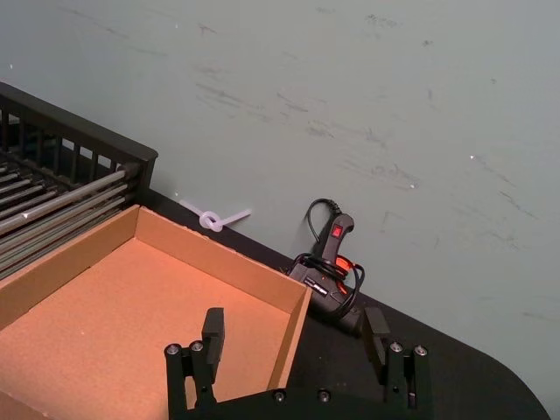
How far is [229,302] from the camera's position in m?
0.340

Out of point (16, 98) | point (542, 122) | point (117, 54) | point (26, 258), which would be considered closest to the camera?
point (26, 258)

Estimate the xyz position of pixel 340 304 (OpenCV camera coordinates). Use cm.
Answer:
(6.0, 9.1, 35.3)

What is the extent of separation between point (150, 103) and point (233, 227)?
0.619 feet

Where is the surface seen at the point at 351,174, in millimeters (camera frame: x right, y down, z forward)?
(76, -45, 382)

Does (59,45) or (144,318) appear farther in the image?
(59,45)

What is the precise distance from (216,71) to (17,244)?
264 mm

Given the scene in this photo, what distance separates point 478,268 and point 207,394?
341 mm

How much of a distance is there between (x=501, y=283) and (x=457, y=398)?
0.131m

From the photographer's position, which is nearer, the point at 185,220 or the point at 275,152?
the point at 275,152

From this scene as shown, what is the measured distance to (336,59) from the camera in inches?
13.54

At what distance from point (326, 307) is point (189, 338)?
14.0cm

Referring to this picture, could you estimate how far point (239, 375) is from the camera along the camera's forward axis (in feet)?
0.894

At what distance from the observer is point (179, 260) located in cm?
36.7

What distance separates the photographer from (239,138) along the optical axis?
1.344 feet

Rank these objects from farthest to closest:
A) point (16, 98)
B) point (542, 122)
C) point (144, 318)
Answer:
point (16, 98) > point (542, 122) > point (144, 318)

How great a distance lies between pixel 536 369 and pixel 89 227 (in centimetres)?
51.1

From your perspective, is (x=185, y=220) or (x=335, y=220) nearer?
(x=335, y=220)

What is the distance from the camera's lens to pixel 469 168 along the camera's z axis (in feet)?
1.122

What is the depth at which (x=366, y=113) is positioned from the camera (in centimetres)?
35.3

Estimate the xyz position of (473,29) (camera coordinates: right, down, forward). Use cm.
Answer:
(16.9, -16.4, 30.0)

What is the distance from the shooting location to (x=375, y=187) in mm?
378

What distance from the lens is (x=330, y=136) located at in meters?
0.374
